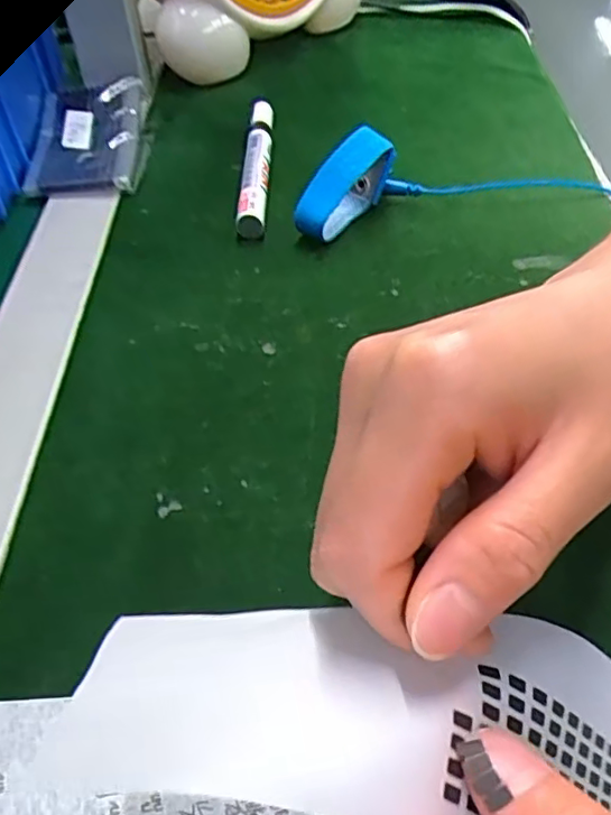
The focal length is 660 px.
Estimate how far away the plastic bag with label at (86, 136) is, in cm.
40.6
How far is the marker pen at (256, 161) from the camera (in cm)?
39.9
